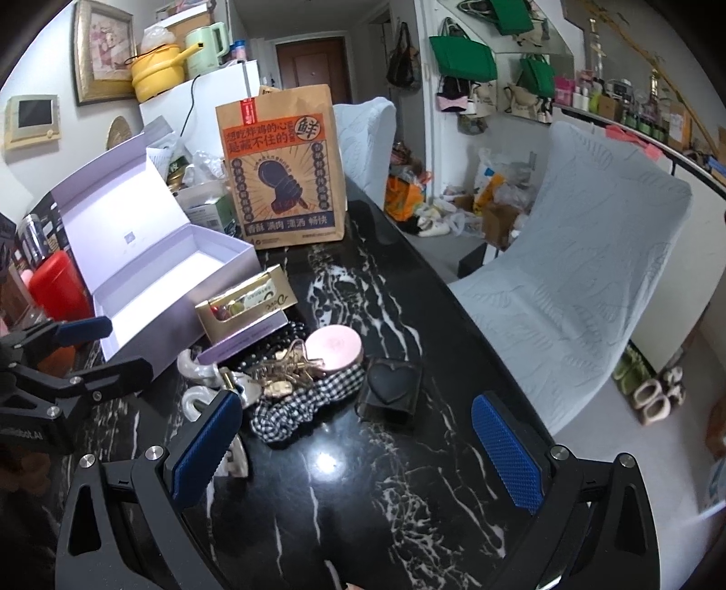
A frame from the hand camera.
Between the brown paper bag near (278, 138) and the pink round compact near (336, 343), the one more in the foreground is the pink round compact.
The span of the black heart case from edge to edge is 4.0 centimeters.
The black heart case appears at a camera distance of 19.0 centimeters.
In camera coordinates, the lilac gift box has a depth of 37.5 centimeters.
